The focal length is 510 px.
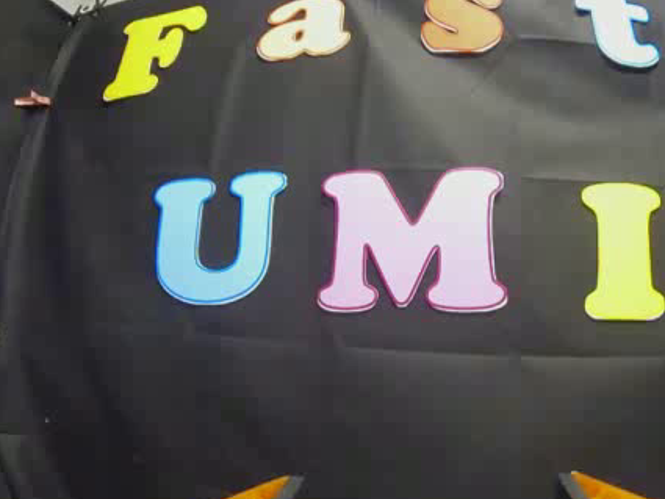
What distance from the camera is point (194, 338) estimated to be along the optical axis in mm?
998

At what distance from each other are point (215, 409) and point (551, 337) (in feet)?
2.17

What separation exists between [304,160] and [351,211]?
169 millimetres

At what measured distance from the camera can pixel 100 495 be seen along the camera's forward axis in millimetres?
997

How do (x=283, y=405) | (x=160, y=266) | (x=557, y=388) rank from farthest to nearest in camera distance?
(x=160, y=266) → (x=283, y=405) → (x=557, y=388)

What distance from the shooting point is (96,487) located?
1003 millimetres

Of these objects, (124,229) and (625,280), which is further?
(124,229)

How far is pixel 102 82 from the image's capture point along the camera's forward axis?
1.25 meters

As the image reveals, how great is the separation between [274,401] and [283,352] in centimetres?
10.8

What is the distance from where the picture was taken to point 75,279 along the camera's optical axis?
1.11 metres

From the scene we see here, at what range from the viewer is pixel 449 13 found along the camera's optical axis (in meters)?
1.05

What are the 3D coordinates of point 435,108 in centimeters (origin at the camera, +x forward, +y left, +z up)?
(98.8, -19.8, 33.0)

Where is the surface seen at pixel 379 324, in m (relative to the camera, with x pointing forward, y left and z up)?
(0.902, -0.082, -0.153)

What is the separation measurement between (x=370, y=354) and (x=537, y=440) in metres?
0.35

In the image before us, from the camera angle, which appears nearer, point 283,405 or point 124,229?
point 283,405

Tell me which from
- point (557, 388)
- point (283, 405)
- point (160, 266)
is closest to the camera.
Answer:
point (557, 388)

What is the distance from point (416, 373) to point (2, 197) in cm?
117.3

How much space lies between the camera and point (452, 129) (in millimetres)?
967

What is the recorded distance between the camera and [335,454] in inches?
34.37

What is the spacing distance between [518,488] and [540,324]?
348 mm

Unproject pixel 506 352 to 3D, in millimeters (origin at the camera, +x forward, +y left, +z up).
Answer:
(834, -297, -206)

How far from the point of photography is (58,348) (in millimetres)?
1086
